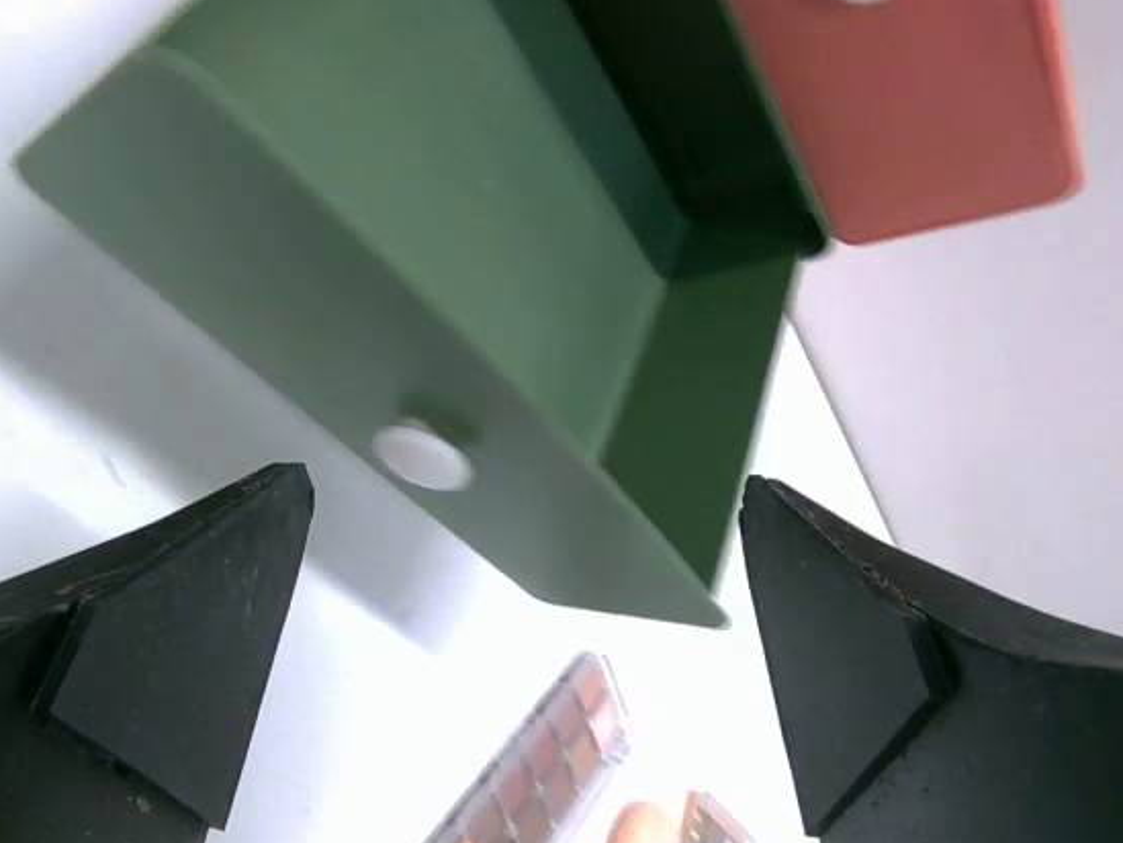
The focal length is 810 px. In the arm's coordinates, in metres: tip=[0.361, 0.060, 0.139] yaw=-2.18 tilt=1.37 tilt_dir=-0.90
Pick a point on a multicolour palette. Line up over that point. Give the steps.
Multicolour palette: pixel (500, 833)
Where the gripper would land: (153, 546)
Gap right in the image ≈ 0.152 m
Gap up in the image ≈ -0.090 m
Image right, in the arm's axes = (cos(yaw), sin(yaw)) = (cos(-2.18), sin(-2.18)) = (-0.572, -0.820)
Image up, in the arm's axes = (-sin(yaw), cos(yaw)) = (0.820, -0.572)
Move = gap right * image right + gap up * image up = 0.152 * (-0.572, -0.820) + (-0.090) * (0.820, -0.572) = (-0.161, -0.073) m
Target = tip + move = (0.361, 0.060) + (-0.161, -0.073) = (0.200, -0.013) m
Distance to move = sqrt((-0.161)^2 + (-0.073)^2) = 0.177 m
Lined up before moving (within 0.02 m)? 0.177 >= 0.02, so no
